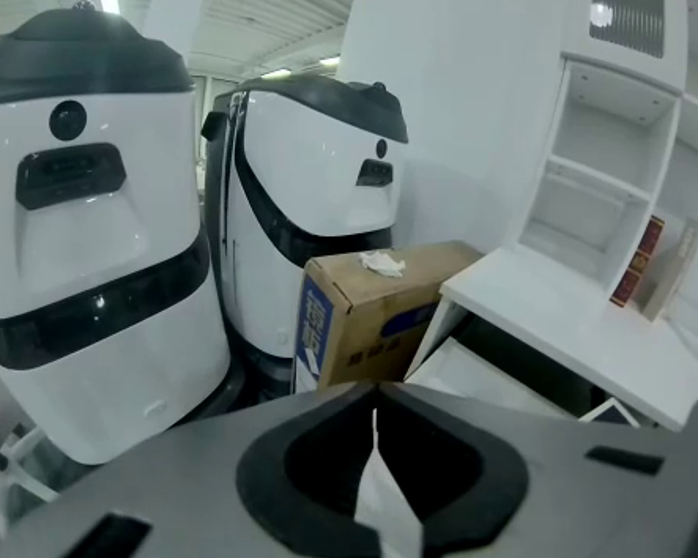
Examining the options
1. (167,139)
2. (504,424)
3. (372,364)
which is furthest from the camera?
(372,364)

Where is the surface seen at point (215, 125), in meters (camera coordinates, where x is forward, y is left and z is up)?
(0.679, 0.473, 0.518)

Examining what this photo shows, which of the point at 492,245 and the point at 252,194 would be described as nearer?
the point at 252,194

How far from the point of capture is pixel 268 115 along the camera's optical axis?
1.674 ft

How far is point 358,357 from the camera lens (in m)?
0.486

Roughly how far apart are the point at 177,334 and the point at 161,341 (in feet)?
0.132

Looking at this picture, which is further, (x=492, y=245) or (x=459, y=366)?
(x=492, y=245)

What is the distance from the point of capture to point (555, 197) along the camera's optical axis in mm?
564

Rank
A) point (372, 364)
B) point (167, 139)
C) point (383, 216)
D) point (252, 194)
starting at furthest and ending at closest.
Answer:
1. point (383, 216)
2. point (252, 194)
3. point (372, 364)
4. point (167, 139)

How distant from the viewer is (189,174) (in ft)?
1.386

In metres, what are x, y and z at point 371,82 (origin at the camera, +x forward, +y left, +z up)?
(0.992, -0.093, 1.006)

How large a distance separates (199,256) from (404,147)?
679 millimetres

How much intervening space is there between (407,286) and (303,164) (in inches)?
14.76

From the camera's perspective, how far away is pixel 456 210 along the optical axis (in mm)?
853

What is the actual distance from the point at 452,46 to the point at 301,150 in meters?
0.835

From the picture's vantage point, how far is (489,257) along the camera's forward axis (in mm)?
449

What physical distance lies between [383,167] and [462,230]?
16.45 inches

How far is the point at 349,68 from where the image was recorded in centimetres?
106.6

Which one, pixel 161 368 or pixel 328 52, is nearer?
pixel 161 368

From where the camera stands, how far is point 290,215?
0.585m

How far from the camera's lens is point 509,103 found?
59.1 centimetres

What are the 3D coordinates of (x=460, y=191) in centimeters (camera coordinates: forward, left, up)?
(82.0, -43.0, 33.8)

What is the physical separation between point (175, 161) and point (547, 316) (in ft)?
2.218
